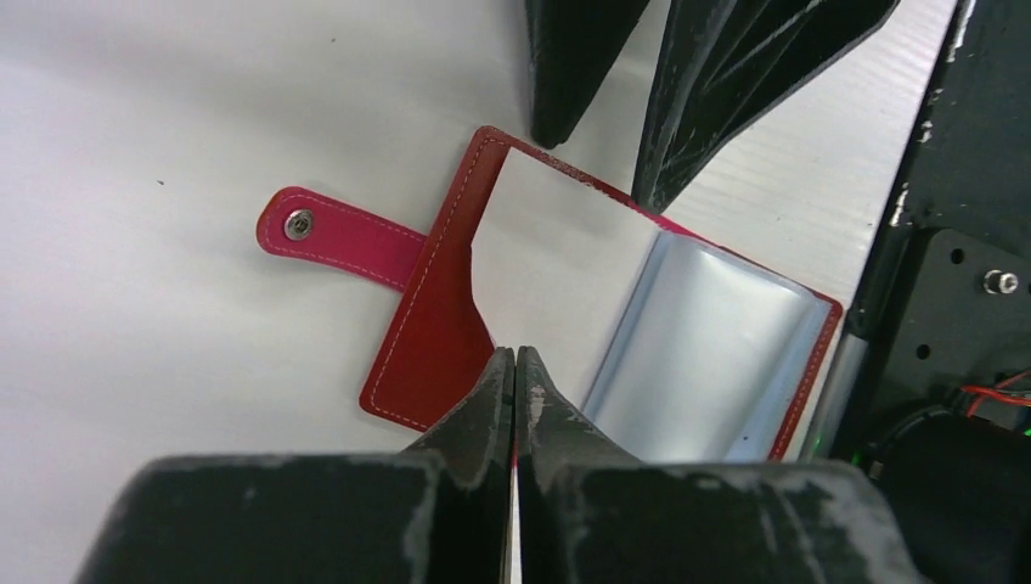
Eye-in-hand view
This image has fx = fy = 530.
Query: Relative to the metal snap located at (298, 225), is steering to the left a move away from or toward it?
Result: toward
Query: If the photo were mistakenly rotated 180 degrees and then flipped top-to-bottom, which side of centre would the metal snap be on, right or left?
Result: right
